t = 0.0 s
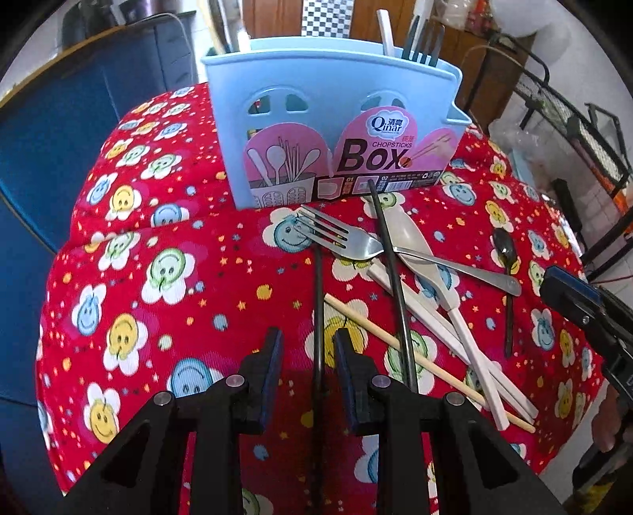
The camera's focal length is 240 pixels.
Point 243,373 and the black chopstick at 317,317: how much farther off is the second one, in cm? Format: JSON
{"answer_cm": 4.5}
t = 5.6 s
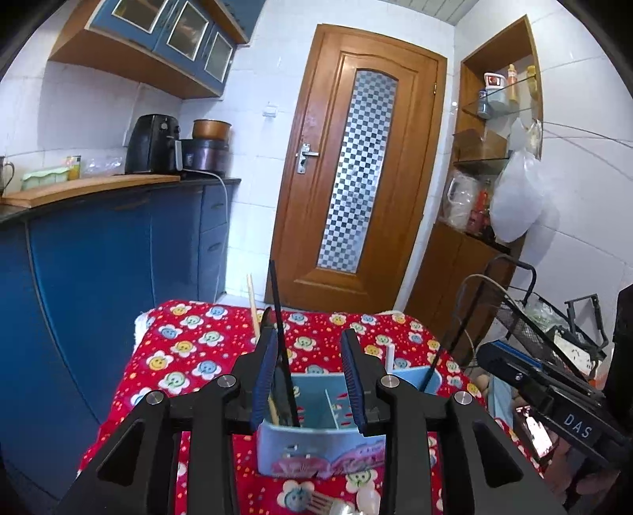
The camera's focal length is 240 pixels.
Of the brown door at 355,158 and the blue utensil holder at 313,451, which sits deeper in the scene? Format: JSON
{"answer": "brown door"}
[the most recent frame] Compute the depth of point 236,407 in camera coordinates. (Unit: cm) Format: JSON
{"answer_cm": 7.4}
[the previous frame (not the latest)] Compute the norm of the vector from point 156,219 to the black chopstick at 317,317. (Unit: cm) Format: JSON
{"answer_cm": 15.6}
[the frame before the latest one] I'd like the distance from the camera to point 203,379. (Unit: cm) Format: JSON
{"answer_cm": 11.1}
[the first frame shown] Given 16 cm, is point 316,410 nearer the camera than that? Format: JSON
{"answer": true}
